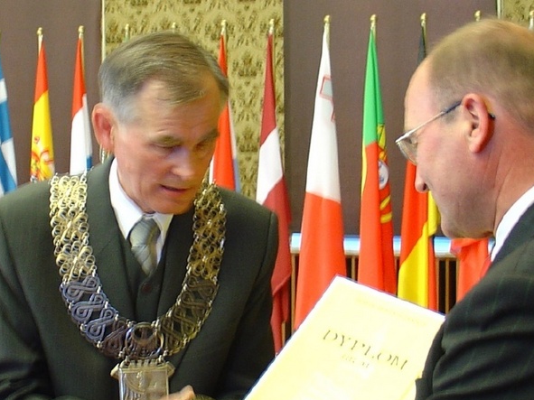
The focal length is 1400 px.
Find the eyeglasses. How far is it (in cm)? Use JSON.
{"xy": [410, 135], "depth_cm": 174.3}
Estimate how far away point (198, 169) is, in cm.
200.6
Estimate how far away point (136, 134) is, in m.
1.971
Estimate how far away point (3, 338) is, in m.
1.935
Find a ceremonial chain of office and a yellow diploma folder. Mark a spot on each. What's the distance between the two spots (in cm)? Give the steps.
Ceremonial chain of office: pixel (93, 293), depth ≈ 195.8 cm
Yellow diploma folder: pixel (348, 374), depth ≈ 192.8 cm
Offset in the image plane ≈ 37.2 cm
Depth offset = 195.8 - 192.8 = 3.0 cm
Straight-line distance = sqrt(offset in the image plane^2 + depth offset^2) = sqrt(37.2^2 + 3.0^2) = 37.3 cm
